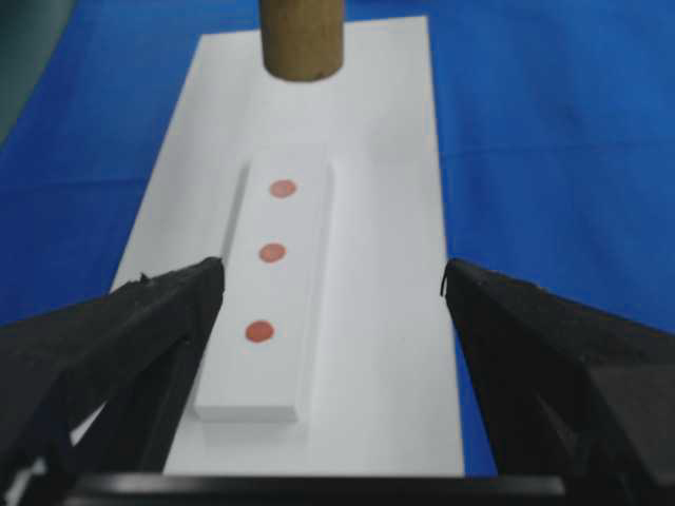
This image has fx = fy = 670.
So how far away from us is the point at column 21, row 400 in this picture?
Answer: I'd say 9.0 centimeters.
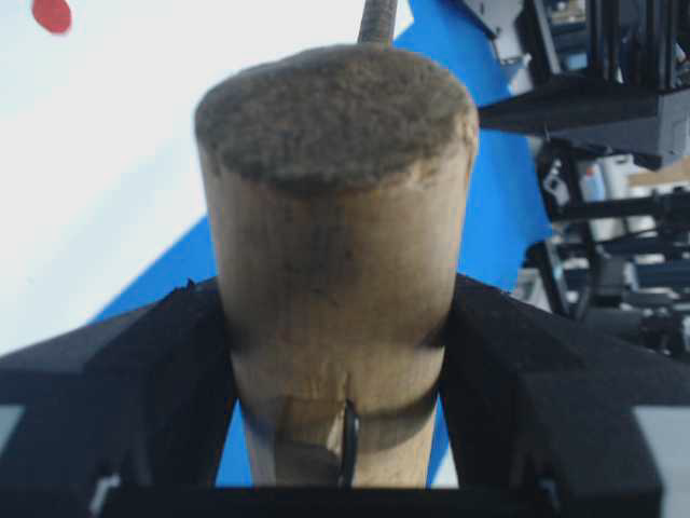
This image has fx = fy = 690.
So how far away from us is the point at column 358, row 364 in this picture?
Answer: I'd say 10.7 centimeters.
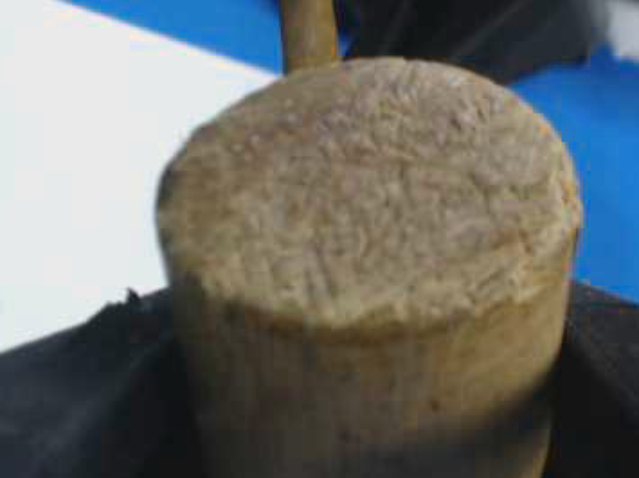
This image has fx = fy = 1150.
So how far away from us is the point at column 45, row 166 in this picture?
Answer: I'd say 50.4 centimeters.
